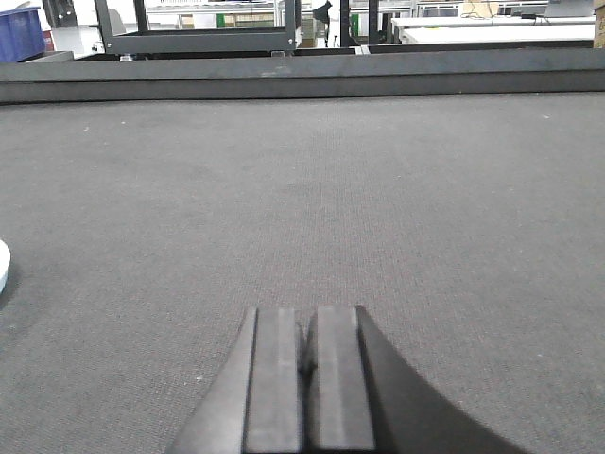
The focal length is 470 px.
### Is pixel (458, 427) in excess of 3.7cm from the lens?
Yes

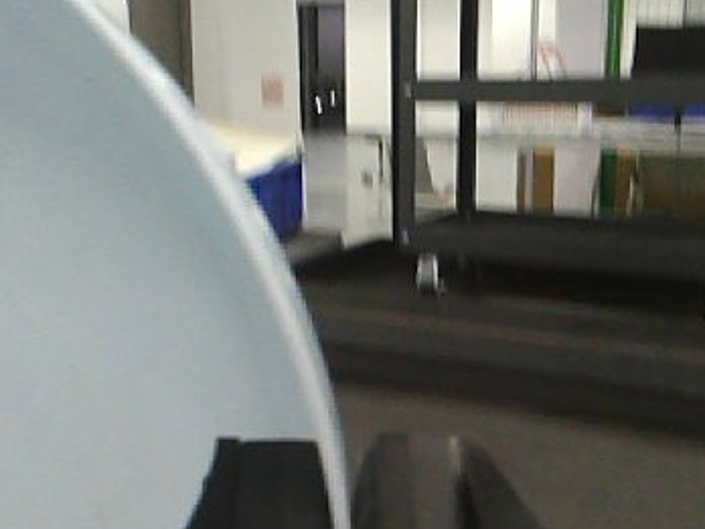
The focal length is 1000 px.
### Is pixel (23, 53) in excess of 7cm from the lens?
Yes

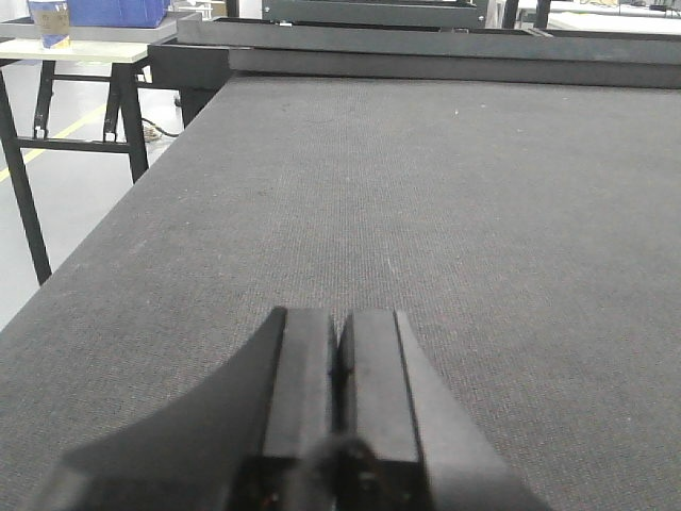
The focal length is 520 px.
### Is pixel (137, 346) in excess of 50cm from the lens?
No

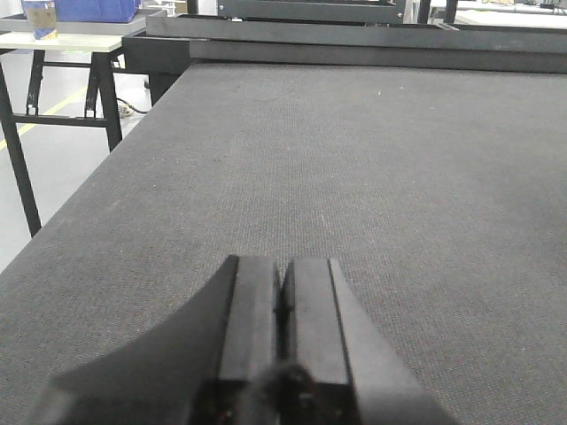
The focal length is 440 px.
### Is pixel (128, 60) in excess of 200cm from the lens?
No

